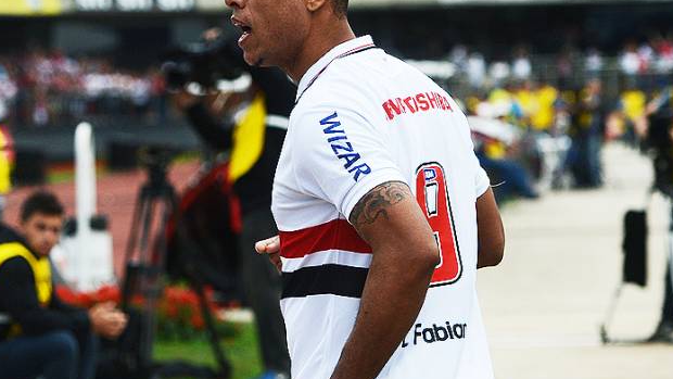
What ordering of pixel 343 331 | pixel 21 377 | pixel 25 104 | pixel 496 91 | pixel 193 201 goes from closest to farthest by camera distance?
pixel 343 331, pixel 21 377, pixel 193 201, pixel 496 91, pixel 25 104

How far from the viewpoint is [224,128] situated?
19.1m

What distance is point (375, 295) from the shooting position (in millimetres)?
5388

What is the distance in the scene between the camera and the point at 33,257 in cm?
1453

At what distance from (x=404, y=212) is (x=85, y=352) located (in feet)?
32.4

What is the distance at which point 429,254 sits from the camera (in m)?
5.39

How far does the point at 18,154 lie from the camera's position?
6193 cm

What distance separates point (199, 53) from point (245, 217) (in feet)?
3.64

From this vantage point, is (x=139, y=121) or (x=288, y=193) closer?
(x=288, y=193)

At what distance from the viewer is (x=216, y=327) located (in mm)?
22303

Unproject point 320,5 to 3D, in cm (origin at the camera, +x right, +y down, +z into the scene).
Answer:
(-3, -38, 588)

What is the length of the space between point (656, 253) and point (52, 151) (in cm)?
4334

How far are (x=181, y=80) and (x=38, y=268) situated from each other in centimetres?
346

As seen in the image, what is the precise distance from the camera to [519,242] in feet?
113

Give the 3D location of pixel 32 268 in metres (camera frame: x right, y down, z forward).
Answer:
(-1.53, 0.40, 14.28)

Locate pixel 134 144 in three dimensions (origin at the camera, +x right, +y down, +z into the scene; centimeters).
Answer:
(-511, -112, 7182)

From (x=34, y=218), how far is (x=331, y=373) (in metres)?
8.98

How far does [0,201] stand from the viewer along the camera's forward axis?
1035 inches

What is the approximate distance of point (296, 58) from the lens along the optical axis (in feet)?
19.6

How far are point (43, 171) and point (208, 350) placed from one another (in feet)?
138

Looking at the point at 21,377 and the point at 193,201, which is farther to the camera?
the point at 193,201

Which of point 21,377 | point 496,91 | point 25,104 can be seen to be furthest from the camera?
point 25,104

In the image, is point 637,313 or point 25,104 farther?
point 25,104
